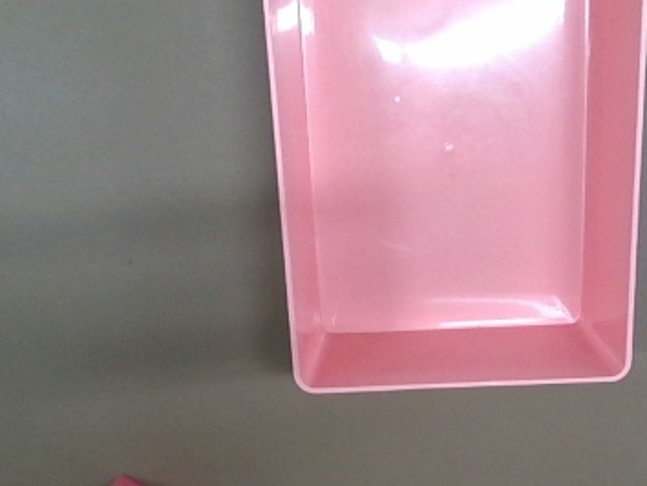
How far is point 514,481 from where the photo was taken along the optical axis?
24.22 inches

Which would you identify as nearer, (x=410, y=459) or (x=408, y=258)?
(x=408, y=258)

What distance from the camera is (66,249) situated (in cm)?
60.7

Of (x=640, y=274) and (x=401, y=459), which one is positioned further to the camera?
(x=401, y=459)

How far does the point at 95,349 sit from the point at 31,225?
0.117 metres

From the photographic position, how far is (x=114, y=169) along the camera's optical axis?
588 mm

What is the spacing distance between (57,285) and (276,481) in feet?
0.841

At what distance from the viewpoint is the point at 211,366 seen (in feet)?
2.026

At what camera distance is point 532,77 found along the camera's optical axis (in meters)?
0.539

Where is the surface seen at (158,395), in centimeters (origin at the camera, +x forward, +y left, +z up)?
(62.9, 14.4, -13.5)

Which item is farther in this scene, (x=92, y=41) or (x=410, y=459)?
(x=410, y=459)

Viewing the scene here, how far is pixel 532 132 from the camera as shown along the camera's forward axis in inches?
21.55

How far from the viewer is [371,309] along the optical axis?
0.593 m

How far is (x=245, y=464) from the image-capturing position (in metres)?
0.636

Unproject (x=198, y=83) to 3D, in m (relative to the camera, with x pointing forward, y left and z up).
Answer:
(0.566, 0.096, 0.123)

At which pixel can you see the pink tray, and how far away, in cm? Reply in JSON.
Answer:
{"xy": [631, 137], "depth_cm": 45.9}

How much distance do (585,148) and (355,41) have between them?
0.198m

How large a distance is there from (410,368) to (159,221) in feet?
0.777
